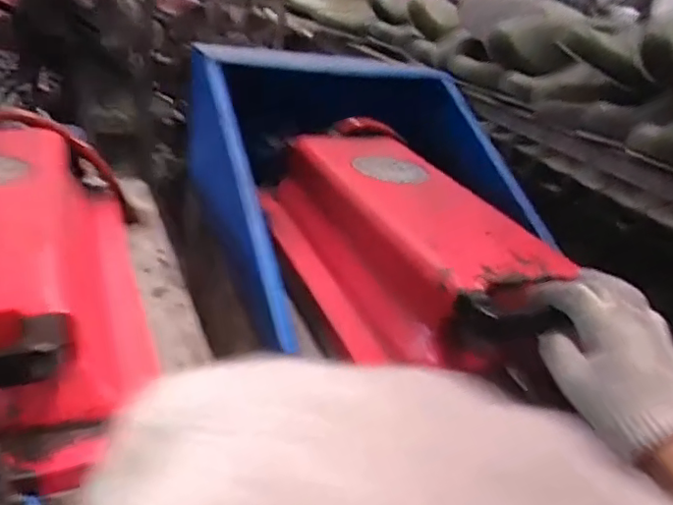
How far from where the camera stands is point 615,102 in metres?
0.815

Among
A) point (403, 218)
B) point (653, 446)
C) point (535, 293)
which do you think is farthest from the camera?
point (403, 218)

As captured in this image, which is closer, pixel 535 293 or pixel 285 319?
pixel 535 293

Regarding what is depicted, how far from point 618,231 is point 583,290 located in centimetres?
77.1

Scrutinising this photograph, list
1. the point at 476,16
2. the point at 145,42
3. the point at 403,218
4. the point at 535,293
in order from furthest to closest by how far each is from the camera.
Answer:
the point at 145,42 → the point at 476,16 → the point at 403,218 → the point at 535,293

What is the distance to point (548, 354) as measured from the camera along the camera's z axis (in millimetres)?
482

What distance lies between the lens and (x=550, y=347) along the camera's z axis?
483mm

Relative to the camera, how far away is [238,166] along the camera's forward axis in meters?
0.691

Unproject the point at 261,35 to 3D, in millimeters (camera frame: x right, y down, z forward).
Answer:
(-275, -799, 2191)

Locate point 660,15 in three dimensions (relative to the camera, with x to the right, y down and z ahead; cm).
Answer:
(42.9, -31.4, 78.6)

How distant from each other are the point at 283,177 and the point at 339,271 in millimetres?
223

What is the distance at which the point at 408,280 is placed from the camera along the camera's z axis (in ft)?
1.818

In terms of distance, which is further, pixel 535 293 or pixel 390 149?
pixel 390 149

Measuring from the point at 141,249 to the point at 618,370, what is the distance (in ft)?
1.886

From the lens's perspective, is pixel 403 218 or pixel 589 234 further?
pixel 589 234

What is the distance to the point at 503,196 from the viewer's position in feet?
2.700

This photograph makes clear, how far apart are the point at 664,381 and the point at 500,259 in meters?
0.180

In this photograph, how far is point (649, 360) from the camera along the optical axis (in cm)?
43.4

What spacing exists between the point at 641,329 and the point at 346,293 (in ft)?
0.932

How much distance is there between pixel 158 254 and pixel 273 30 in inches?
60.92

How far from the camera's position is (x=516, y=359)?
50.4cm

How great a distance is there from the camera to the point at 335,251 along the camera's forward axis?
671 mm

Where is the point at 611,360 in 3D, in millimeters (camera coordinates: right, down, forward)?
(204, 80, 441)
